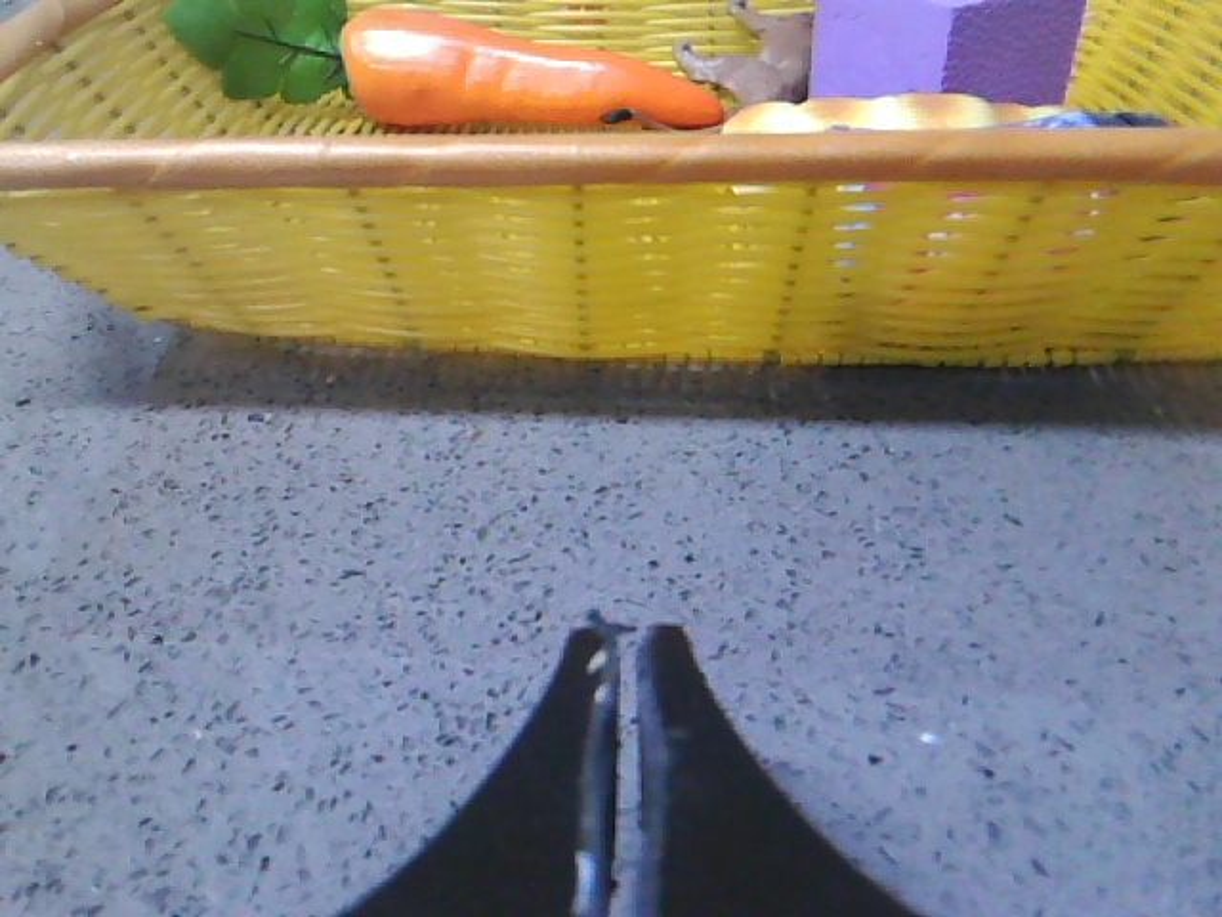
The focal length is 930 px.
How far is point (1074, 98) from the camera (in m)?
0.380
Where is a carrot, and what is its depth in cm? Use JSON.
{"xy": [518, 73], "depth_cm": 34.2}
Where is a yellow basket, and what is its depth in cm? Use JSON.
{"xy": [613, 247], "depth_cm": 19.6}
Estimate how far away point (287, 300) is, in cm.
22.5
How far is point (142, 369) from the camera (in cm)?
24.5
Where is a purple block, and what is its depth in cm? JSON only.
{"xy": [946, 41], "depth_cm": 28.0}
